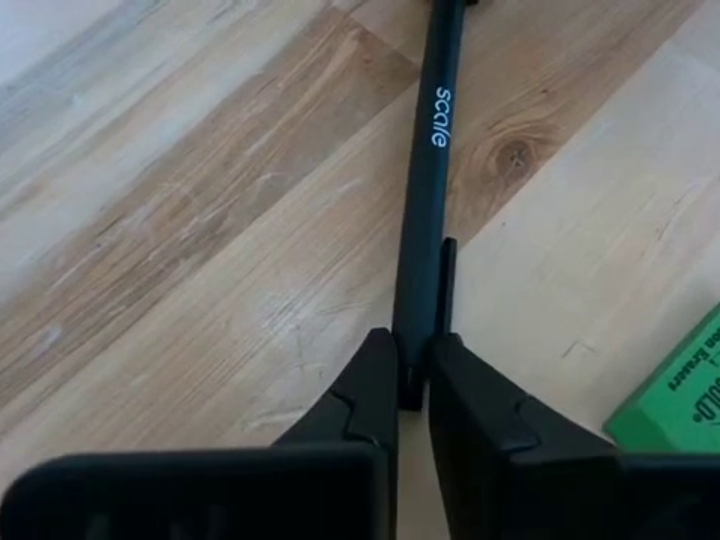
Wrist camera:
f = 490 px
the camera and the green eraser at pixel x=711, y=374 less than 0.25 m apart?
Yes
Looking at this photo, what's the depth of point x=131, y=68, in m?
0.144 m
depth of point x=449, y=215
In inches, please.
4.9 in
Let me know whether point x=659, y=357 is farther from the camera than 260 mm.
No
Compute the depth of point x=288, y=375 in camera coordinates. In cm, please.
11.3 cm
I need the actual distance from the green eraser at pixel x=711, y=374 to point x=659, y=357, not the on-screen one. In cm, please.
1.1 cm
